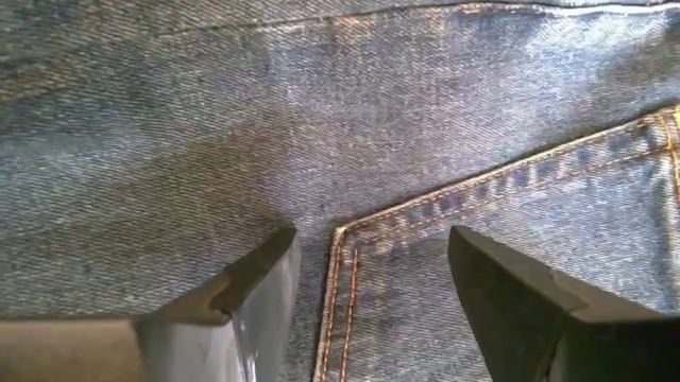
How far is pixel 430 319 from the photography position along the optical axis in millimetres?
125

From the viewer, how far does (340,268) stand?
117 millimetres

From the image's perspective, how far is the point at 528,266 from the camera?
0.250ft

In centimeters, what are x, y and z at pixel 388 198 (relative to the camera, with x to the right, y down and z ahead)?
(1.6, 0.2, 11.7)

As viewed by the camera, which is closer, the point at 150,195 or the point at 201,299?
the point at 201,299

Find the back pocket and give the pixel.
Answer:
(498,191)

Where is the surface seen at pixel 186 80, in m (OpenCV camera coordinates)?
(-0.045, -0.033, 0.101)

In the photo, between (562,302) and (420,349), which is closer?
(562,302)

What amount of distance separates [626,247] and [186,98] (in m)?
0.164

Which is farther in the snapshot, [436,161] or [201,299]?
[436,161]

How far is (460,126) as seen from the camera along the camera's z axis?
118 mm

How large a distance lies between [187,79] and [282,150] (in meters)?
0.034

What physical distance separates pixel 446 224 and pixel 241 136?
0.248 feet

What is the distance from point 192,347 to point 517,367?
0.065 metres

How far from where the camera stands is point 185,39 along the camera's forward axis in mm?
99

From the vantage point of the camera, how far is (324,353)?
119 millimetres

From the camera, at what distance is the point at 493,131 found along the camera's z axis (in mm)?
121

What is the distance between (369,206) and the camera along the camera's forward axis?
0.382 feet
